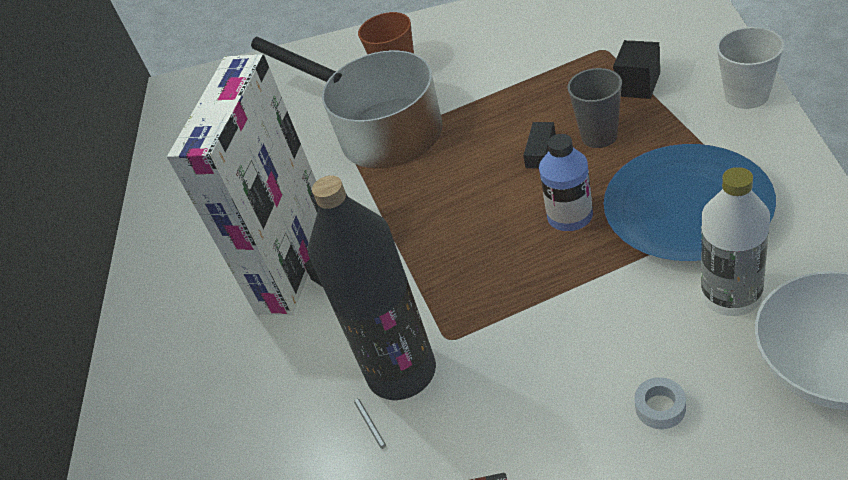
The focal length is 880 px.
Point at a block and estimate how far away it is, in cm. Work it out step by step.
Pixel: (638, 68)
Endpoints: (634, 97), (638, 41)
Size in pixels = sqrt((638 - 634)**2 + (97 - 41)**2) = 56 px
Physical size ~ 8.3 cm
Distance from the camera = focal length * physical size / size in pixels = 880 * 8.3 / 56 = 130.4 cm
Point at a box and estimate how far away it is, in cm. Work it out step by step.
Pixel: (250, 182)
Endpoints: (207, 86), (296, 302)
Size in pixels = sqrt((296 - 207)**2 + (302 - 86)**2) = 234 px
Physical size ~ 30.7 cm
Distance from the camera = focal length * physical size / size in pixels = 880 * 30.7 / 234 = 115.5 cm
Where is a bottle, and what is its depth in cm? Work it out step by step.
Pixel: (734, 246)
Endpoints: (701, 240), (767, 242)
Size in pixels = sqrt((767 - 701)**2 + (242 - 240)**2) = 66 px
Physical size ~ 6.8 cm
Distance from the camera = focal length * physical size / size in pixels = 880 * 6.8 / 66 = 90.7 cm
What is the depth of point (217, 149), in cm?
98.6
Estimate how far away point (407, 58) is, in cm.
137.5
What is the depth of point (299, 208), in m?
1.192
